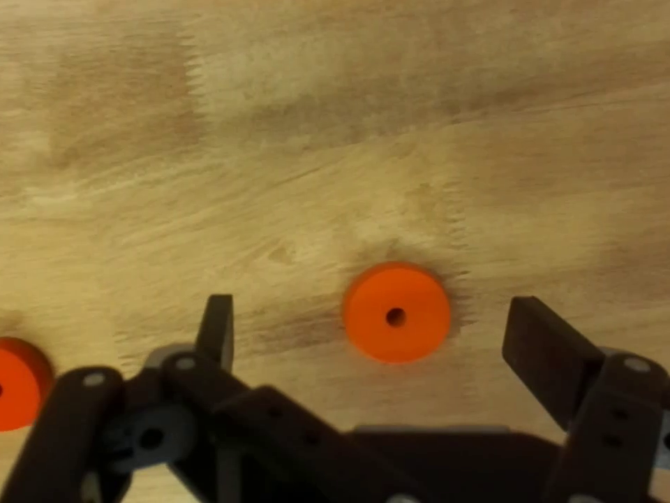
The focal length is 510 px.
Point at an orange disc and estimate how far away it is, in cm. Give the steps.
Location: (396, 308)
Opposite edges: (342, 312), (449, 312)
Apparent span = 449 − 342 = 107 px
Real span ≈ 3.8 cm
Depth = focal length × real span ÷ apparent span = 510 × 3.8 ÷ 107 = 18.1 cm
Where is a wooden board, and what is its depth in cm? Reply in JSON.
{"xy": [105, 159], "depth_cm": 18.9}
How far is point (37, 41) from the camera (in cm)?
18.2
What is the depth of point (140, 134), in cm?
18.6
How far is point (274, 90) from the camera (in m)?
0.179
